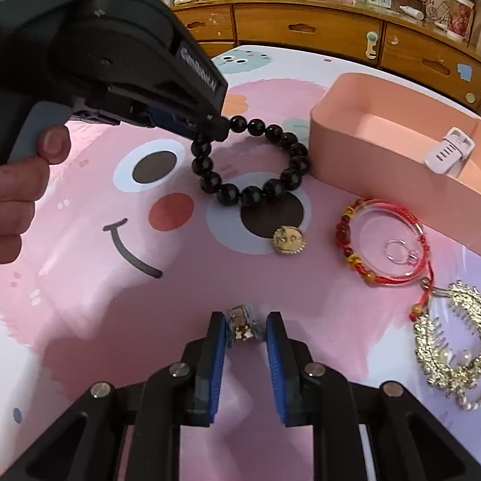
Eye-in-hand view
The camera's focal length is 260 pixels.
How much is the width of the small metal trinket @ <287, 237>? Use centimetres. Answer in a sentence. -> I'd put it at 1.9 cm.
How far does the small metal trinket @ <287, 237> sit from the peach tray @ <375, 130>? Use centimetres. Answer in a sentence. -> It comes to 15.5 cm.
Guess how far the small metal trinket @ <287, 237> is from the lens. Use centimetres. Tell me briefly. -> Roughly 15.1 cm.
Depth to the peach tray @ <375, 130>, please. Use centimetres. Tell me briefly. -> Maybe 20.5 cm.
